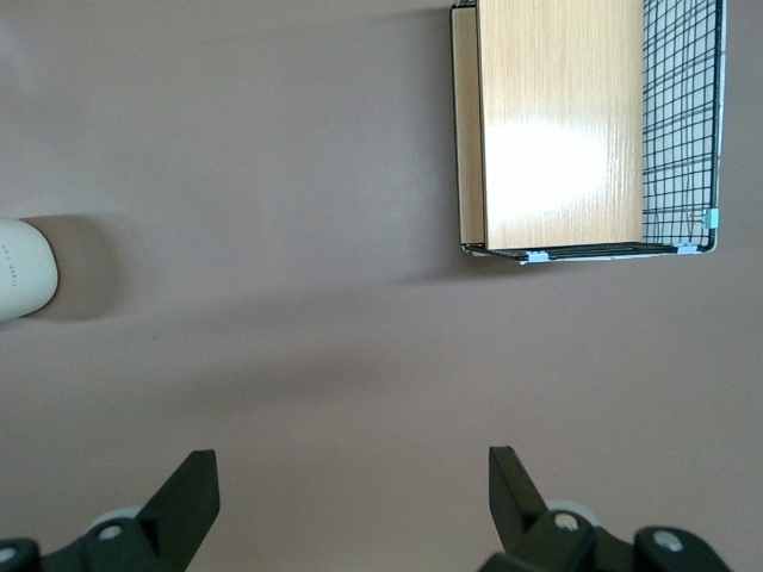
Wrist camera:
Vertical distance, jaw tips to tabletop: 45.9 cm.
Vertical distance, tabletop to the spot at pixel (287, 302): 0.0 cm.
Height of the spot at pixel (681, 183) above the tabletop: 20.1 cm.
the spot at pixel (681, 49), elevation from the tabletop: 19.0 cm.
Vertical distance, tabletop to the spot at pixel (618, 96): 15.1 cm.
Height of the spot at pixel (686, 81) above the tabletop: 20.0 cm.
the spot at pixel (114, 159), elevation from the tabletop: 0.0 cm.
